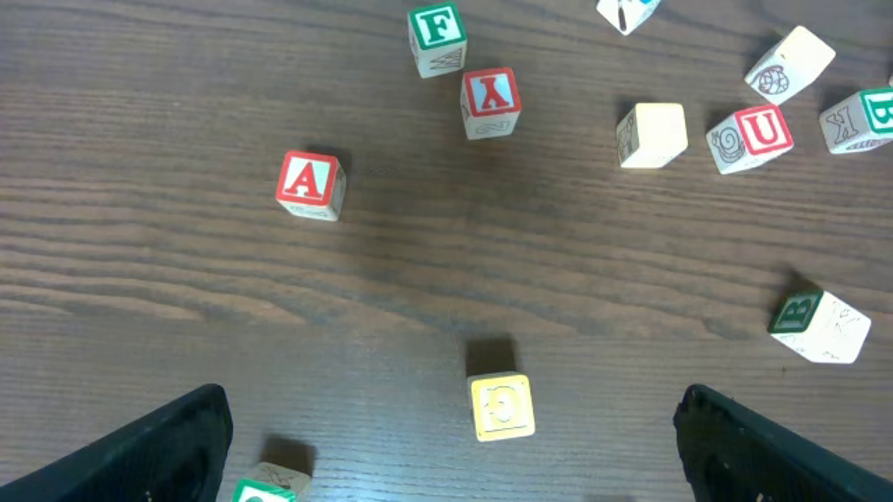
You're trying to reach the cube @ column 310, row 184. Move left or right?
Left.
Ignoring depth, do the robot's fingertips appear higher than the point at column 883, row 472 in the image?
Yes.
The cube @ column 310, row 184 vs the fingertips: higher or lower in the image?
Higher.
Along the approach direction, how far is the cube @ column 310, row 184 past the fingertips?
16.9 cm.
